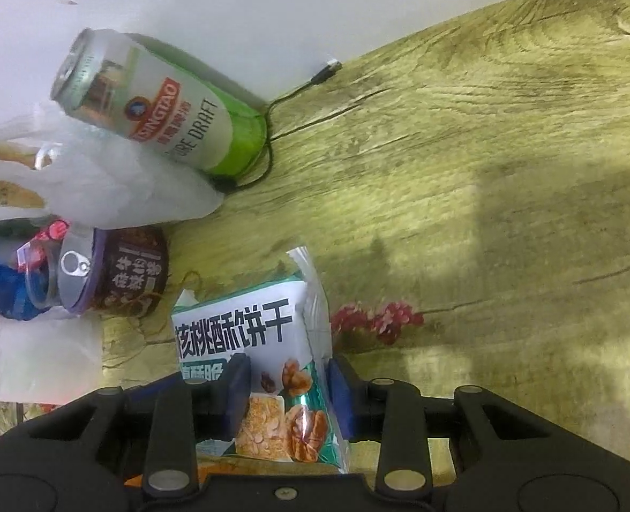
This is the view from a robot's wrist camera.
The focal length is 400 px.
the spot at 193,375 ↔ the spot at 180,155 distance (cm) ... 17.8
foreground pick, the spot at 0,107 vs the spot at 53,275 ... spot at 0,107
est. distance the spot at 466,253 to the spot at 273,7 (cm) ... 19.3
